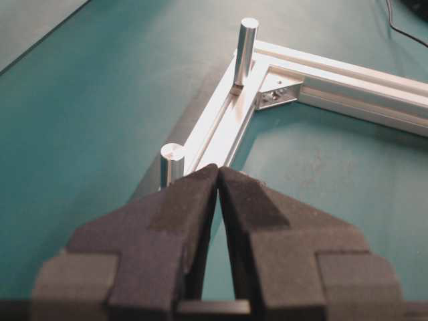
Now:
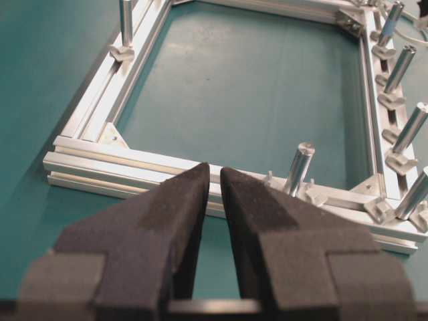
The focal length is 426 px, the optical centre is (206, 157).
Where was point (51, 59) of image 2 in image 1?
[46, 209]
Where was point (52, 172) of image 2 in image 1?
out of view
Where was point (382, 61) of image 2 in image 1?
out of view
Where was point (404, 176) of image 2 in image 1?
out of view
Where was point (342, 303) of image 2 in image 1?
on the gripper
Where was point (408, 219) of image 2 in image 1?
out of view
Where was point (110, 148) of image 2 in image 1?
out of view
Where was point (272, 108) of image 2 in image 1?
out of view
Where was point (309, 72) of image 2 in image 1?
out of view
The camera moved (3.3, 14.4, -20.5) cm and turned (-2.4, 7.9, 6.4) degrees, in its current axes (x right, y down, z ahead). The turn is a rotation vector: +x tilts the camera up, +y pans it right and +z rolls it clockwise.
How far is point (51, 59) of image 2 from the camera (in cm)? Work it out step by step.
Match in image 1: (46, 209)
Lens distortion: small
With the camera's turn undone = (46, 209) rotated by (2.4, -7.9, -6.4) degrees = (-18, 216)
Parallax in y = 216 − 59 = 157 px
Pixels from centre = 216 − 157 = 59 px
Depth = (focal length × move down − pixels from centre × move ahead) / parallax = (426 × 14.4 − 59 × (-20.5)) / 157 = (6134.4 − (-1209.5)) / 157 = 7343.9 / 157 = 46.8 cm
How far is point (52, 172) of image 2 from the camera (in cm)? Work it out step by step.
Match in image 1: out of view, so can't triangulate
Depth by eye ≈ 35.2 cm
